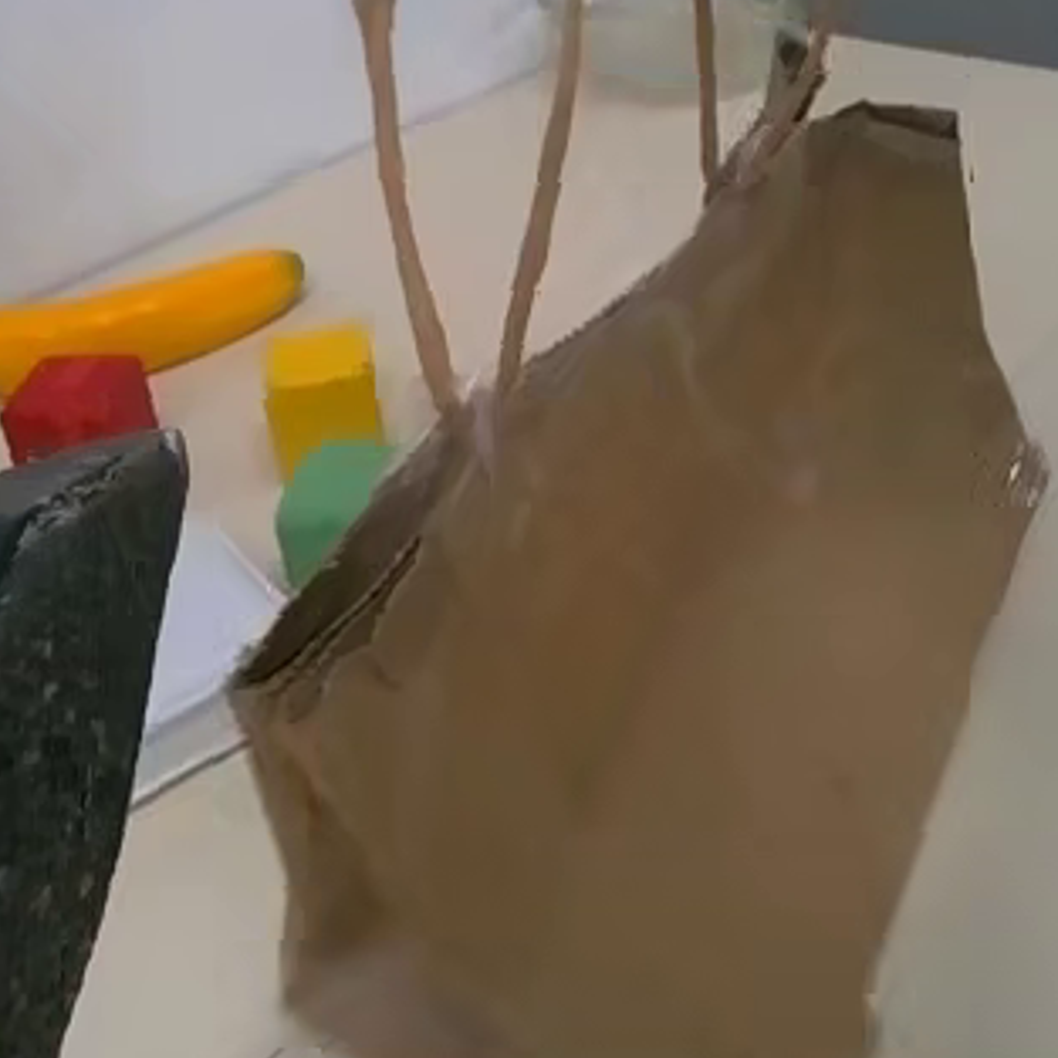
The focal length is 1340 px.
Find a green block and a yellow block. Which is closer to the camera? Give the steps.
Green block: at (329, 488), depth ≈ 42.5 cm
Yellow block: at (322, 393), depth ≈ 48.6 cm
Comparison: 42.5 < 48.6
Closer: green block
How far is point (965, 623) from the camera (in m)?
0.330
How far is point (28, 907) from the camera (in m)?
0.072
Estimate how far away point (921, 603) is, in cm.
32.0
